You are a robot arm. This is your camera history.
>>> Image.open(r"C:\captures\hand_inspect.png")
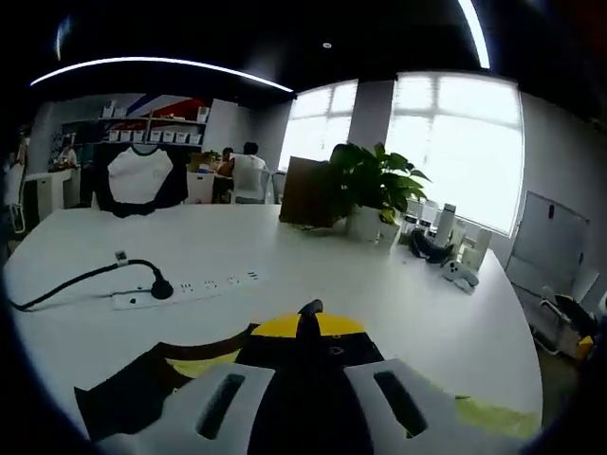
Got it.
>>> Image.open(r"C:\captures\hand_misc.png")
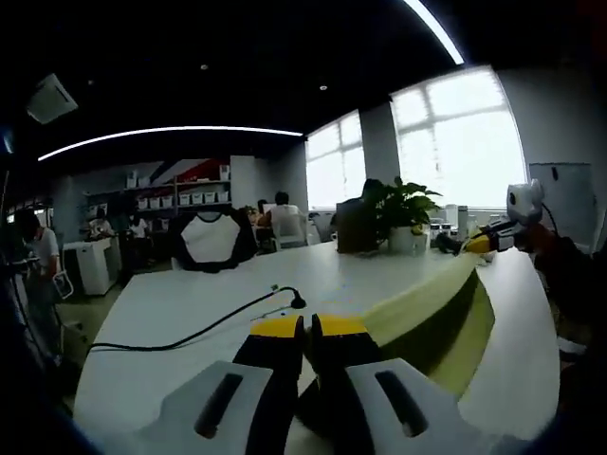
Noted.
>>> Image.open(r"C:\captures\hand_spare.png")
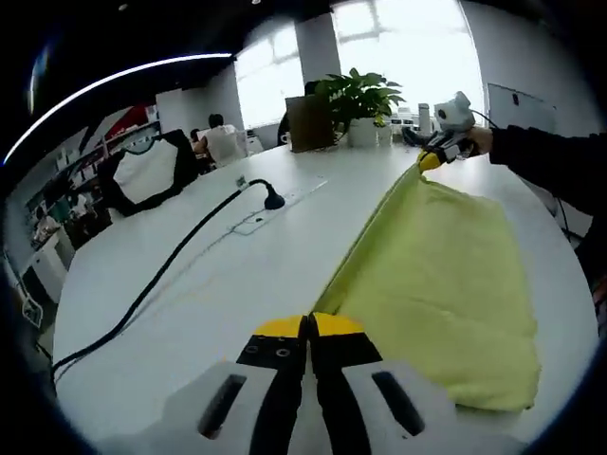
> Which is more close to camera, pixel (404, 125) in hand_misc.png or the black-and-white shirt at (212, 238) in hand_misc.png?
The black-and-white shirt at (212, 238) in hand_misc.png
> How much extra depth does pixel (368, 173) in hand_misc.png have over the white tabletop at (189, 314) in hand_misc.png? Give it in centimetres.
256.7 cm
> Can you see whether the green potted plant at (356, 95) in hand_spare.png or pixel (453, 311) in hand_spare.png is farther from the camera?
The green potted plant at (356, 95) in hand_spare.png
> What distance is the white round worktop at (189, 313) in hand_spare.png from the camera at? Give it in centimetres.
15.9 cm
